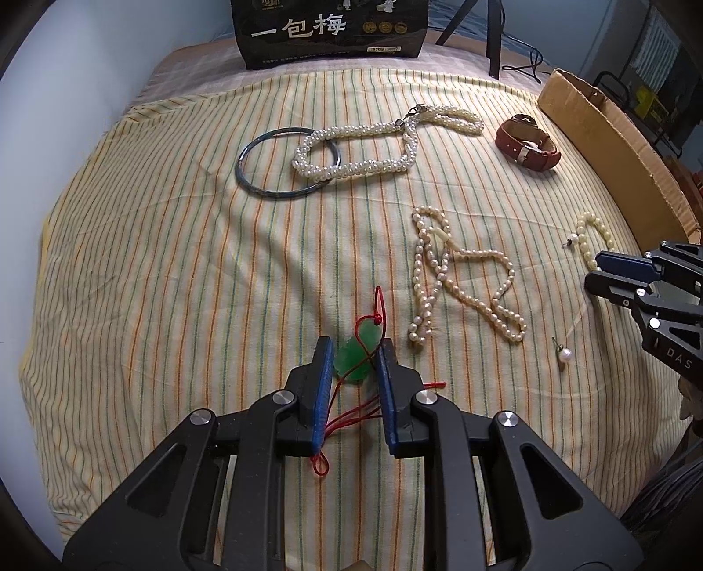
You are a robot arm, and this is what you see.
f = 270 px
> Estimate how far from the lens the green jade pendant at pixel x=355, y=358 is.
Around 121 mm
> Which is nearer to the camera, would you say: point x=149, y=184 or the striped cloth at pixel x=176, y=264?
The striped cloth at pixel x=176, y=264
> Need the closer of point x=405, y=220 and point x=370, y=457 to the camera.
Point x=370, y=457
> How far is the green jade pendant at pixel x=355, y=358 away from point x=284, y=254?
Around 65 mm
> I need the actual distance from point x=405, y=220 to the striped cloth at pixel x=176, y=264, not the on-screen one.
Around 137 mm
> Which is farther from the spot the photo was taken from, point x=191, y=222 or point x=183, y=395?
Point x=191, y=222
> At what distance from the camera does point x=272, y=271 appear?
Around 136 mm
